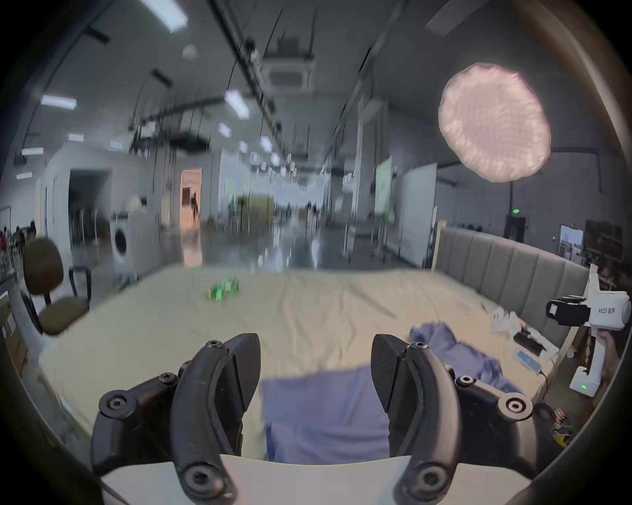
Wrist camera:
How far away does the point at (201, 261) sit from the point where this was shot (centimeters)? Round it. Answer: 292 cm
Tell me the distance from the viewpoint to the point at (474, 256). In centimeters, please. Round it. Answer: 90 cm
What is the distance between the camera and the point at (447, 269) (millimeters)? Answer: 1145 mm
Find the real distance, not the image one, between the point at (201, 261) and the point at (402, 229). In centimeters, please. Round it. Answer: 397 cm
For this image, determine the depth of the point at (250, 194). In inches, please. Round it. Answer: 263 in
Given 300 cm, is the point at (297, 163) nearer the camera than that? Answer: no
